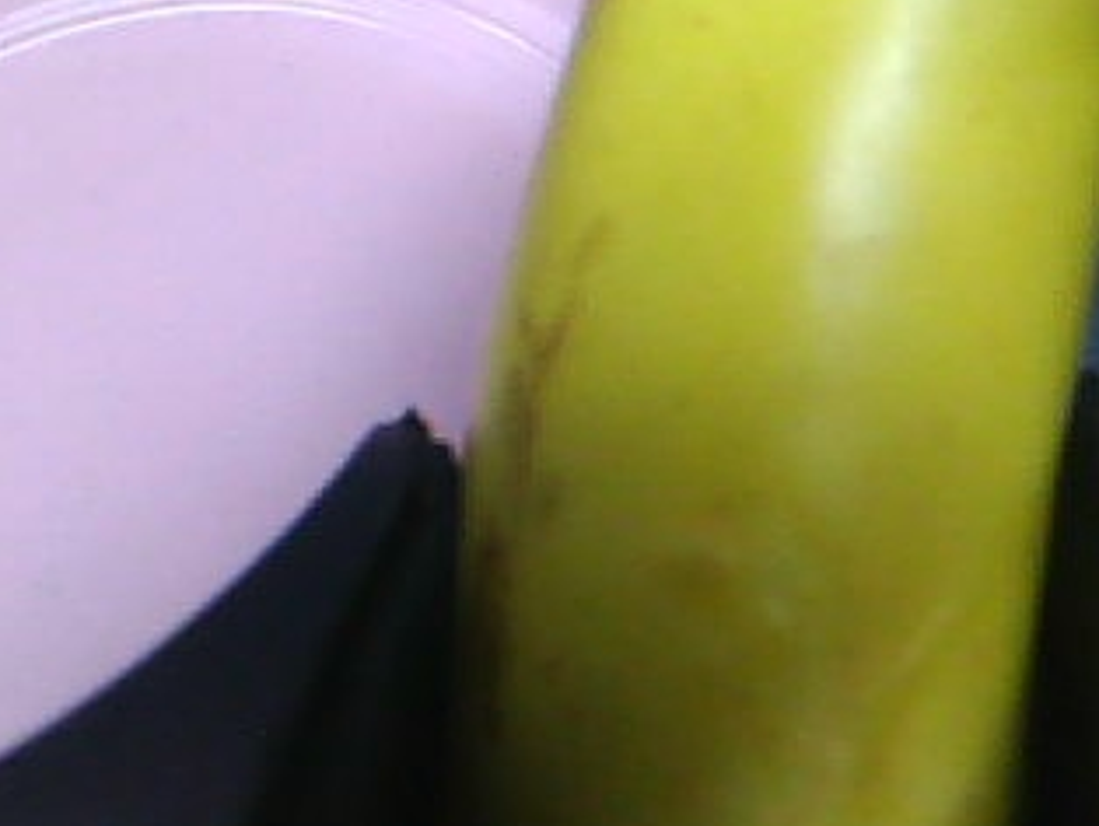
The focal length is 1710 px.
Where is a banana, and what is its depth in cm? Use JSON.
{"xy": [789, 351], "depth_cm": 9.4}
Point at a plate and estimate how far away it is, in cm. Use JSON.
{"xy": [89, 173], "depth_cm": 27.3}
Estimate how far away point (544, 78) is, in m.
0.289
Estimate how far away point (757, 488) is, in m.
0.093
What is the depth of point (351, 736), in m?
0.090
